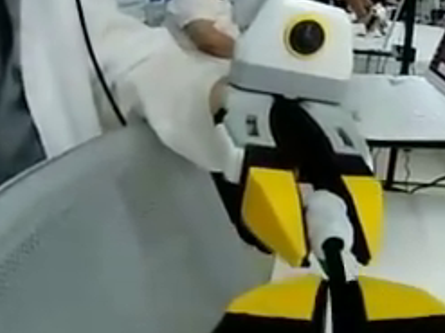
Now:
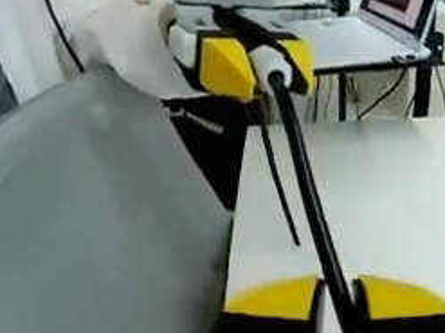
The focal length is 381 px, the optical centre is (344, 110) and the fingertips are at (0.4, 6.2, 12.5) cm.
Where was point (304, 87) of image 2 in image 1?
[366, 253]
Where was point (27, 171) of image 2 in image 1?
[47, 235]
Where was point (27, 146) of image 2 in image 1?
[49, 209]
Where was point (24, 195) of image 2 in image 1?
[41, 260]
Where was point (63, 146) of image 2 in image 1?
[91, 209]
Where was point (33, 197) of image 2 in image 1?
[51, 263]
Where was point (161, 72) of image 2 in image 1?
[206, 146]
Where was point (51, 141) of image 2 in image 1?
[77, 203]
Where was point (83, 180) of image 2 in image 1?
[110, 247]
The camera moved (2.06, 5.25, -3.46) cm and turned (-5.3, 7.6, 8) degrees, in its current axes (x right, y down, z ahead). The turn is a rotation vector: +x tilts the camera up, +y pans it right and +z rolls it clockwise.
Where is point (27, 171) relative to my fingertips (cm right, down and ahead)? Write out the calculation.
Same point in image 1: (47, 235)
Lens distortion: too large to triangulate
Estimated depth ~ 20.7 cm
Right of the camera ~ -23.5 cm
Down from the camera ~ 4.6 cm
From the fingertips = (right, down, depth) - fingertips = (-23.5, 4.6, 20.7) - (0.4, 6.2, 12.5) = (-23.9, -1.6, 8.2) cm
Between the fingers? no
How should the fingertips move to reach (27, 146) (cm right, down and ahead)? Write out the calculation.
Same point in image 1: (49, 209)
Lens distortion: too large to triangulate
Estimated depth ~ 21.3 cm
Right of the camera ~ -23.9 cm
Down from the camera ~ 2.8 cm
From the fingertips = (right, down, depth) - fingertips = (-23.9, 2.8, 21.3) - (0.4, 6.2, 12.5) = (-24.3, -3.4, 8.8) cm
Between the fingers? no
